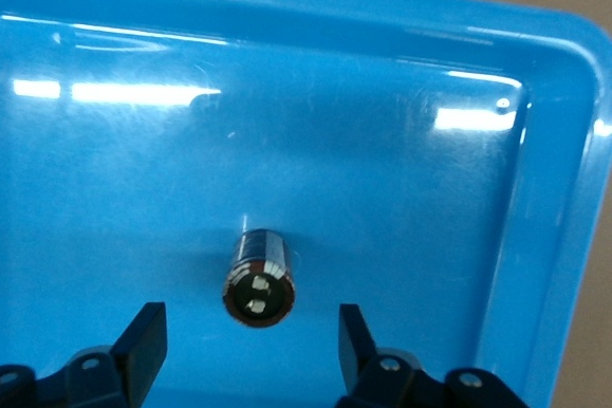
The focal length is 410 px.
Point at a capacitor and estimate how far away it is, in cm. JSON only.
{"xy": [258, 295], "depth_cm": 16.9}
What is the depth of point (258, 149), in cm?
20.8
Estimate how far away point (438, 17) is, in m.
0.172
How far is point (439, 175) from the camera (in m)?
0.214
